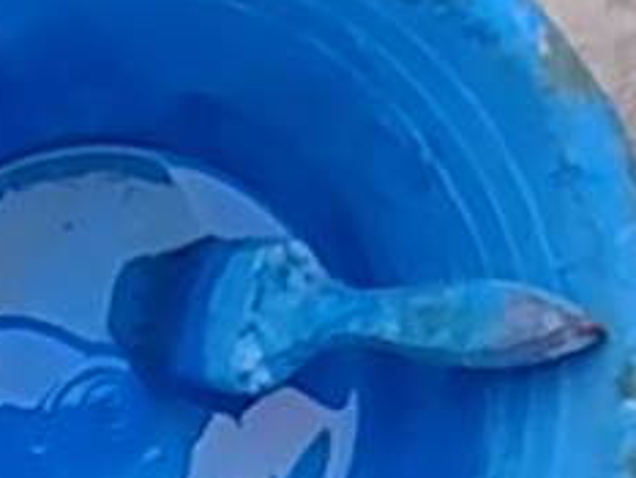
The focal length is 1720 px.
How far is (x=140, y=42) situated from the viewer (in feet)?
1.593

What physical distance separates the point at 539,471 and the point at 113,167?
181 mm

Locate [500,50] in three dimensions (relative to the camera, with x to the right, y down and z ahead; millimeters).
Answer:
(44, -46, 423)

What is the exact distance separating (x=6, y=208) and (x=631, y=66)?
0.215 meters

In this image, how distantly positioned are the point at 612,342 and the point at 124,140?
0.193m

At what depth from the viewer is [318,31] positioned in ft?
1.513

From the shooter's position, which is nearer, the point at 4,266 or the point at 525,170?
the point at 525,170

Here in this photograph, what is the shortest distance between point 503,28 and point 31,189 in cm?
18.6

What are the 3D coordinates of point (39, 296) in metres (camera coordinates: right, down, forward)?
(-0.088, 0.018, 0.541)

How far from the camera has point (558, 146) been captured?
42.1cm

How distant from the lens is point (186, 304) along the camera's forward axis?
1.688 ft

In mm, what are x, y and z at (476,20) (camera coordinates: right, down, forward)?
(39, -53, 423)

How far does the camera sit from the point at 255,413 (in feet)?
1.767

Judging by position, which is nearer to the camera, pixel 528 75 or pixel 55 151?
pixel 528 75

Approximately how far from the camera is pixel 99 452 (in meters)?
0.539

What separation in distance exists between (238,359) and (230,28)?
3.70 inches

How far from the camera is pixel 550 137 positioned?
422mm

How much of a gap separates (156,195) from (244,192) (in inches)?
1.11

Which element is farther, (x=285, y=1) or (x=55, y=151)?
(x=55, y=151)

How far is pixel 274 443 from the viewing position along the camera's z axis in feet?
1.766

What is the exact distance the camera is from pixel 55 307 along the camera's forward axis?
542 mm
